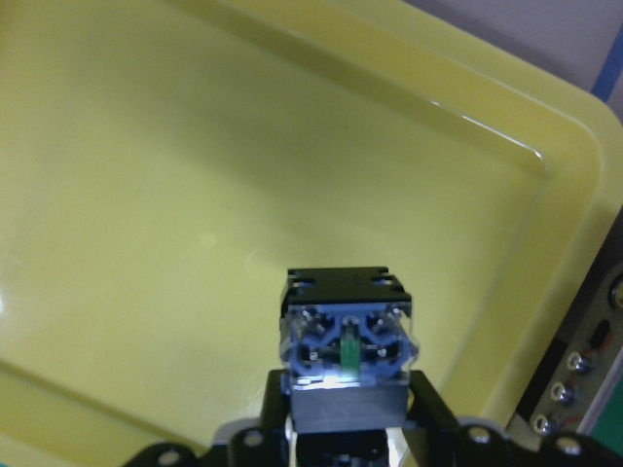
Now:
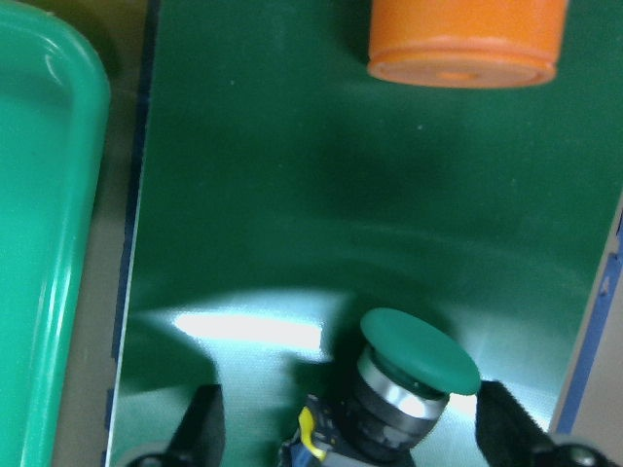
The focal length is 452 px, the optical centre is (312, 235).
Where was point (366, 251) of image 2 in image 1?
out of view
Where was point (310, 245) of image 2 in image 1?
out of view
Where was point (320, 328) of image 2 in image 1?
out of view
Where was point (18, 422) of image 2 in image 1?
out of view
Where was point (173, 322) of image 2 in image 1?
out of view
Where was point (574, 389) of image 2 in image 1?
out of view
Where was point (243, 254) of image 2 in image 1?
out of view
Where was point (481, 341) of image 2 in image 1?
out of view
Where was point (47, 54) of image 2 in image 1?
out of view
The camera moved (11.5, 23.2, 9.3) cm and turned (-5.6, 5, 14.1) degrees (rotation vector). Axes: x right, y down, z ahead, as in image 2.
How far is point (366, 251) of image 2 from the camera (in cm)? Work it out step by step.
In image 1: out of view, so can't triangulate
Estimated depth ~ 14.1 cm
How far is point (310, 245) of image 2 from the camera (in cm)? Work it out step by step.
In image 1: out of view, so can't triangulate
Estimated depth ~ 13.9 cm
